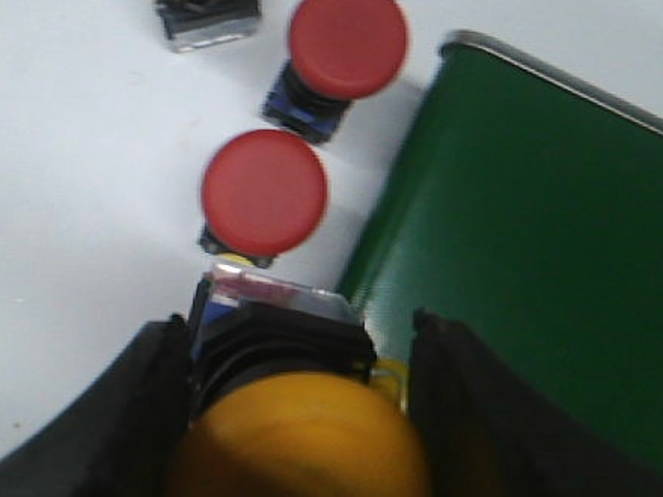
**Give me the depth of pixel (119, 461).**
8.3 cm

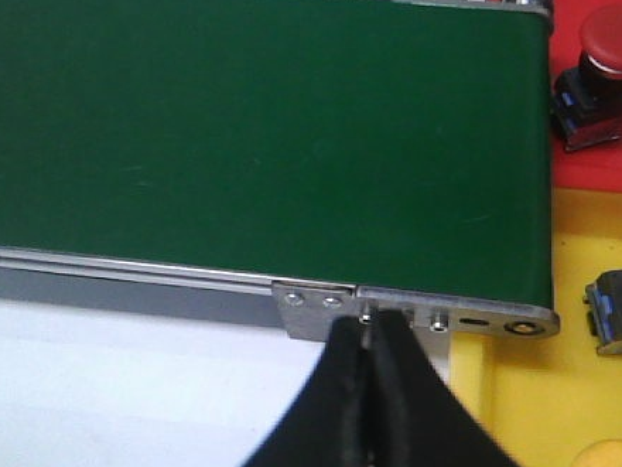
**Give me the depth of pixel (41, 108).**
32.5 cm

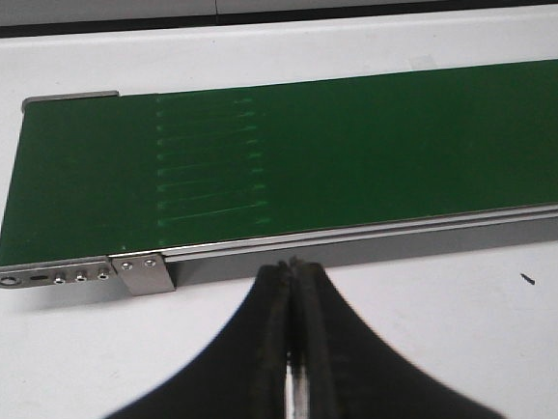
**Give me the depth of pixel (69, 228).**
33.7 cm

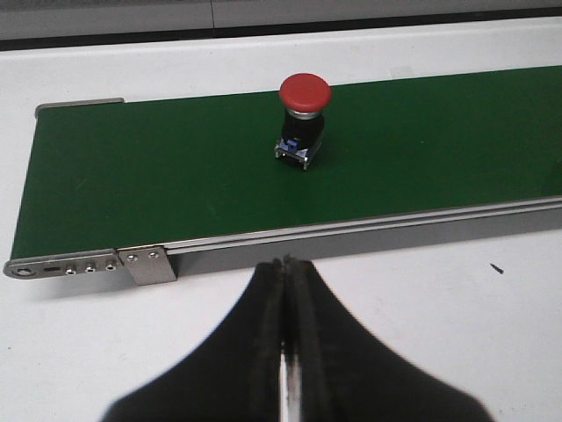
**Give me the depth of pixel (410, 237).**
41.4 cm

